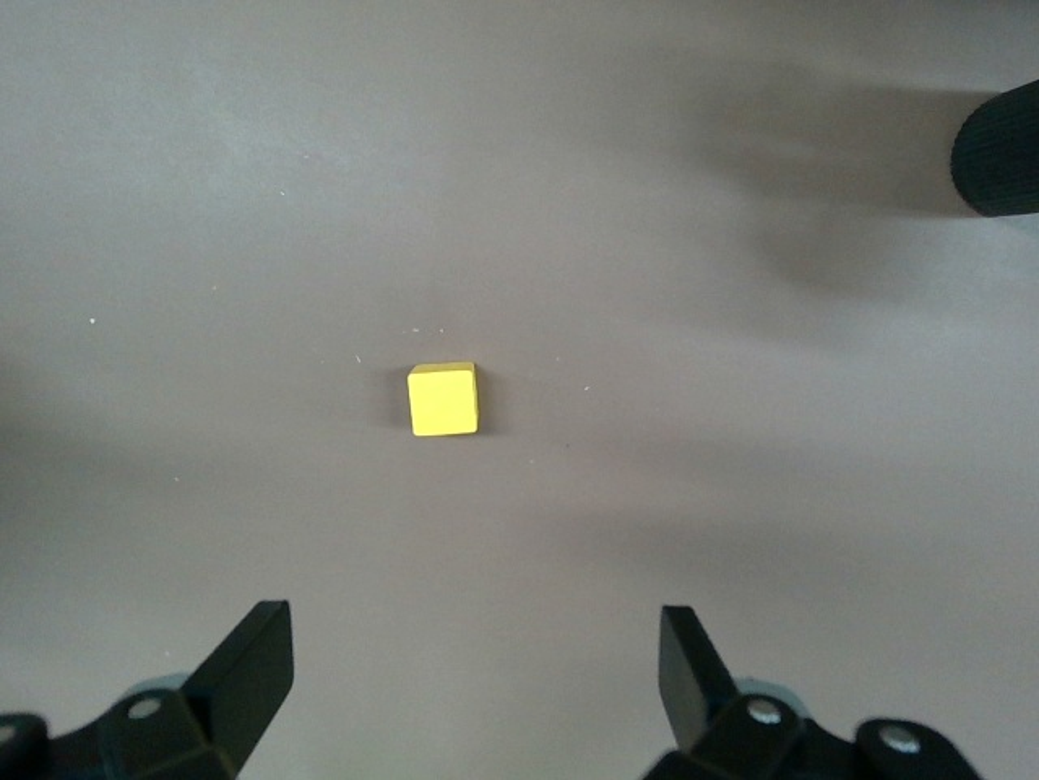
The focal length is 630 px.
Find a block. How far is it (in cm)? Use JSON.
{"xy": [445, 398], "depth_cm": 48.0}
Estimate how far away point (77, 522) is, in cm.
54.8
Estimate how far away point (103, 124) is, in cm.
48.2
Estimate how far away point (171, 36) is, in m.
0.470
